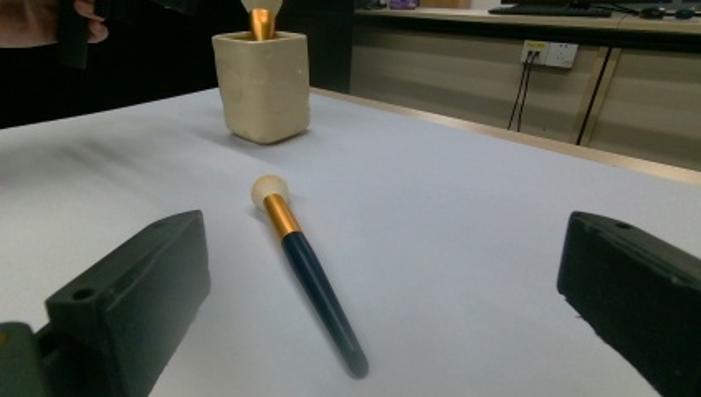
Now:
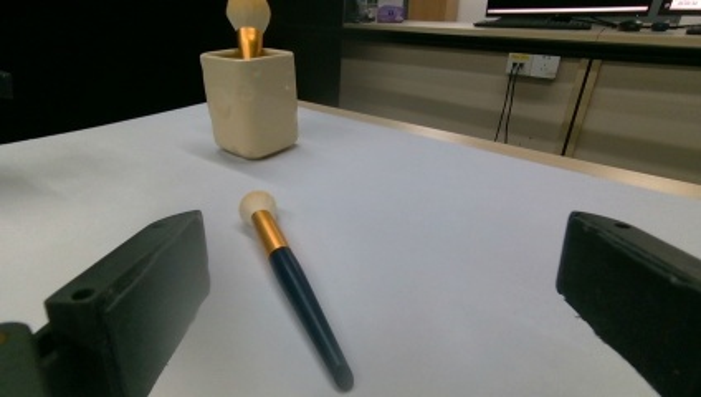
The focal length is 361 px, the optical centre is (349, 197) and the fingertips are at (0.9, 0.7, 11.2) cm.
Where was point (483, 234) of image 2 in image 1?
[496, 223]
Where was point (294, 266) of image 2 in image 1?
[307, 251]
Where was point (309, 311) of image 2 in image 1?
[323, 297]
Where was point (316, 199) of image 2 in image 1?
[329, 185]
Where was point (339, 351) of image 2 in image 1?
[353, 337]
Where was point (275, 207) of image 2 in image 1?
[287, 192]
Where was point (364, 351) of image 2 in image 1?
[378, 338]
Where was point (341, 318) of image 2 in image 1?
[354, 304]
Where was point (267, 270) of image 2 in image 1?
[279, 255]
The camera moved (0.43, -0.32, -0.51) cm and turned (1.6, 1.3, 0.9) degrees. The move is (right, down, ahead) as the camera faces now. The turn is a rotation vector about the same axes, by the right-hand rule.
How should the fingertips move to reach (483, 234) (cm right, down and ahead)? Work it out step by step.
In image 1: (496, 223)
Lens distortion: small
Without the rotation = (496, 223) rotated by (-1.6, -1.3, -0.9) degrees = (487, 231)
Parallax in x = 487 − 483 = 4 px, too small to triangulate
Depth by eye ≈ 27.7 cm
Right of the camera = (x − centre x) × depth ÷ focal length = (483 − 349) × 27.7 ÷ 361 = 10.3 cm
Down from the camera = (y − centre y) × depth ÷ focal length = (234 − 197) × 27.7 ÷ 361 = 2.8 cm
Offset = (right, down, depth) − fingertips = (10.3, 2.8, 27.7) − (0.9, 0.7, 11.2) = (9.4, 2.1, 16.5) cm
Is that point where the fingertips would close? no
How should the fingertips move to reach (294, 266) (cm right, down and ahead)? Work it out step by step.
In image 1: (307, 251)
Lens distortion: small
Without the rotation = (307, 251) rotated by (-1.6, -1.3, -0.9) degrees = (299, 262)
Parallax in x = 299 − 294 = 5 px, too small to triangulate
Depth by eye ≈ 21.9 cm
Right of the camera = (x − centre x) × depth ÷ focal length = (294 − 349) × 21.9 ÷ 361 = -3.3 cm
Down from the camera = (y − centre y) × depth ÷ focal length = (266 − 197) × 21.9 ÷ 361 = 4.2 cm
Offset = (right, down, depth) − fingertips = (-3.3, 4.2, 21.9) − (0.9, 0.7, 11.2) = (-4.2, 3.5, 10.7) cm
Is that point where the fingertips would close? no
